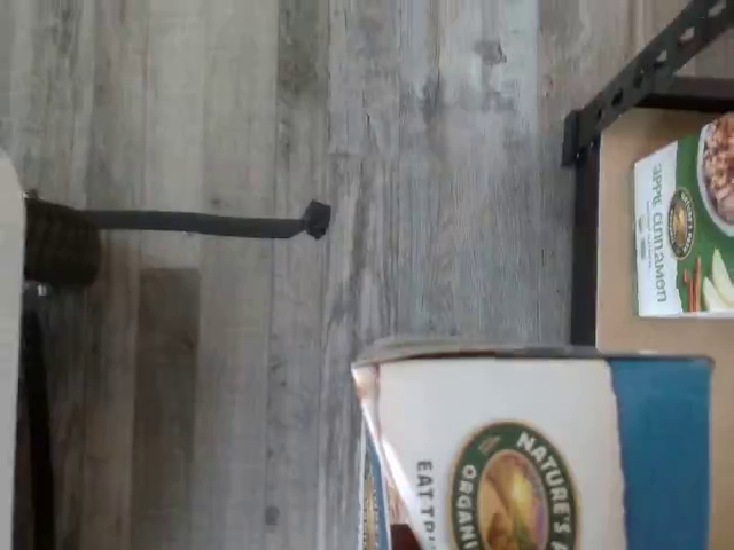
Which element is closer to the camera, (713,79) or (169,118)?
(713,79)

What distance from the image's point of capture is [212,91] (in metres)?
0.653

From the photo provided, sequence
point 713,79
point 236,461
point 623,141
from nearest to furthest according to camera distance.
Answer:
point 713,79
point 623,141
point 236,461

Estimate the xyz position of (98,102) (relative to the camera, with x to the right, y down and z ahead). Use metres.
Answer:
(-0.260, -0.173, 0.650)

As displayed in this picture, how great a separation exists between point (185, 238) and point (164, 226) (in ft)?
0.074

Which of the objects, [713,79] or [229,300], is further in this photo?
[229,300]

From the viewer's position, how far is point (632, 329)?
0.565 meters

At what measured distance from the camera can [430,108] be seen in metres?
0.656

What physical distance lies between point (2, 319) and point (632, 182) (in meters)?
0.468

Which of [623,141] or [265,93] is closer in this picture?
[623,141]

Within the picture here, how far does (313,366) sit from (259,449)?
89mm

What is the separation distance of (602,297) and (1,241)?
435mm

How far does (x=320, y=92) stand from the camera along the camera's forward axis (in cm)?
65.5

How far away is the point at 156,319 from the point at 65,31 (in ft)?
0.932

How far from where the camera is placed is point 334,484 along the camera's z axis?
2.055ft

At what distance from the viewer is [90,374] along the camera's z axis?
63.1cm

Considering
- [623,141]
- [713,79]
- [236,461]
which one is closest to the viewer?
[713,79]

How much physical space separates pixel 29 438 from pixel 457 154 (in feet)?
1.538

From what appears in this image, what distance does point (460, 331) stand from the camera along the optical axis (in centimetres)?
64.0

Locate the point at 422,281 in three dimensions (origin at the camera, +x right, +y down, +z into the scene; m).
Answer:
(0.043, -0.006, 0.643)

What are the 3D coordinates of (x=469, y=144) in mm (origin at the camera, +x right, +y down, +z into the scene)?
(88, -135, 655)

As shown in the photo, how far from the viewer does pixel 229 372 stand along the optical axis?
0.633 metres

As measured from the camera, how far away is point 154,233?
25.27 inches
